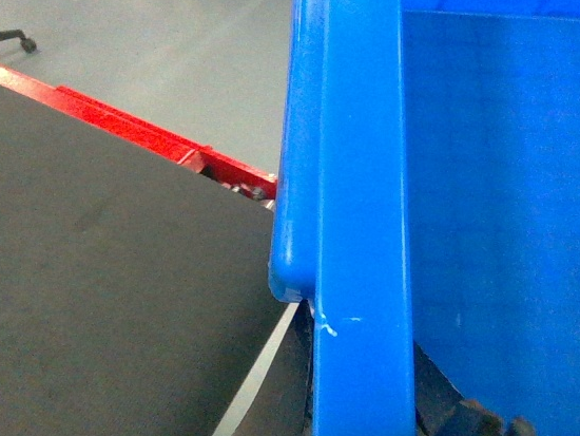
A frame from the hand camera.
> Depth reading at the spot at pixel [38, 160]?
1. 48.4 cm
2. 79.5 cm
1
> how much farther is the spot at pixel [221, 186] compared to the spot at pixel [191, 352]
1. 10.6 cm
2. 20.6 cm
1
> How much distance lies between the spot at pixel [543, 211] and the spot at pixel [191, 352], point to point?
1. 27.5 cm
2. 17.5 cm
1
